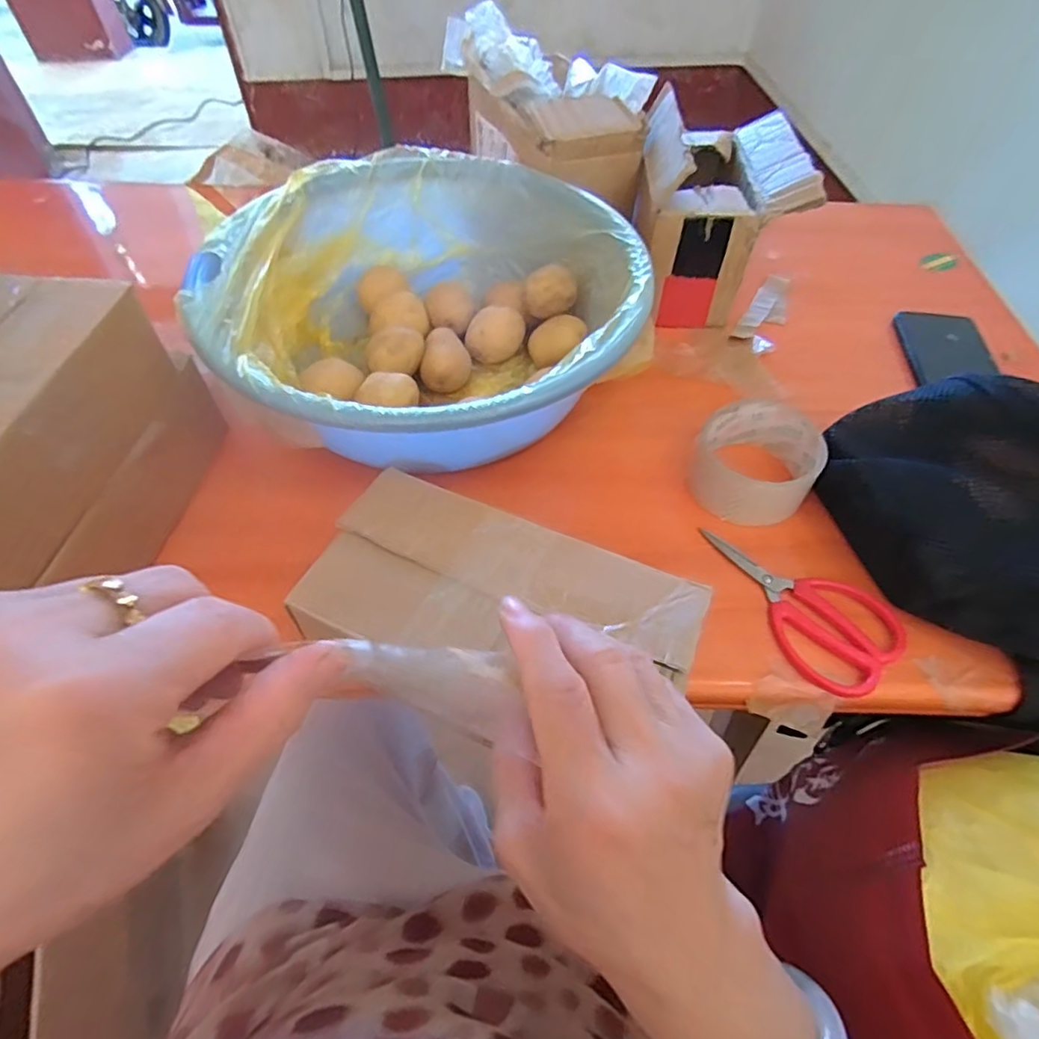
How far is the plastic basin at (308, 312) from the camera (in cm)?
48.5
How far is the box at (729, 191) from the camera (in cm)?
57.0
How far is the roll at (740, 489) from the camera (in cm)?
45.4
